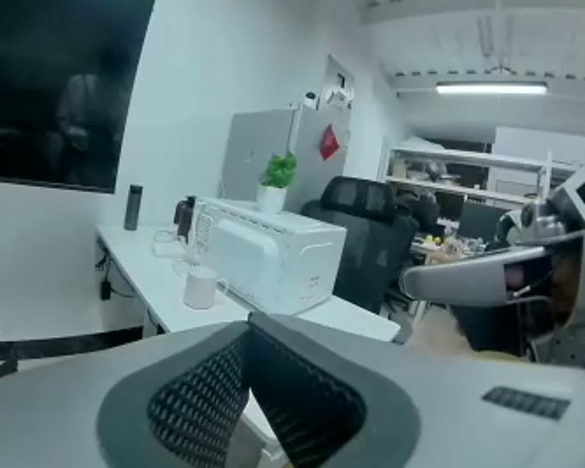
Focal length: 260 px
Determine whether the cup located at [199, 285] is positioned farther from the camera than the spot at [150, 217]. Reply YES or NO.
NO
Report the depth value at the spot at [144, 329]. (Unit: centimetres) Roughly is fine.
Approximately 133 cm
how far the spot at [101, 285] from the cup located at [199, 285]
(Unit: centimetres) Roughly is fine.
Approximately 89 cm
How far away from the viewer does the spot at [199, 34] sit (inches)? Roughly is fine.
Approximately 45 in
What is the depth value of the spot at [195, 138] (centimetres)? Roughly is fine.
Approximately 136 cm
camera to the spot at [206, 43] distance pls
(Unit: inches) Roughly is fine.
Approximately 47 in
